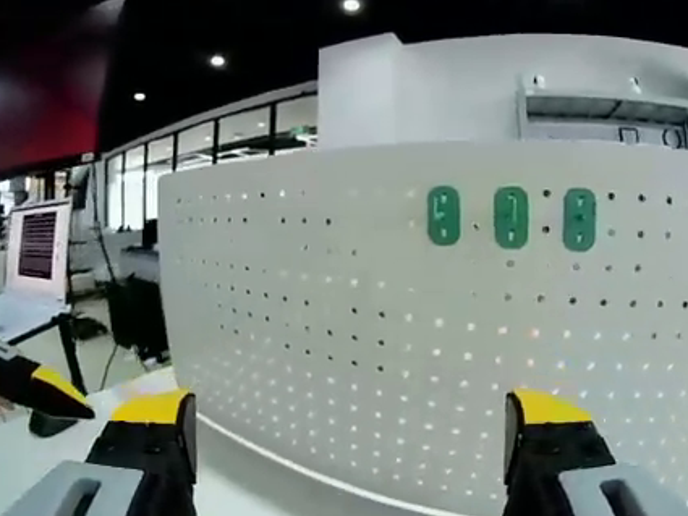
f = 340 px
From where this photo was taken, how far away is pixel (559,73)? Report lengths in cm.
198.8 cm
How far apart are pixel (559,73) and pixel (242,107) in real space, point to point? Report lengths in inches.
148.2 in
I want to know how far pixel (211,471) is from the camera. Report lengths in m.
0.349 m
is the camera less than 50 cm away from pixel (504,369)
yep
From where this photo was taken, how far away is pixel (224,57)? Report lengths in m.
3.265 m
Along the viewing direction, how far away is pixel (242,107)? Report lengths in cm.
411.8 cm
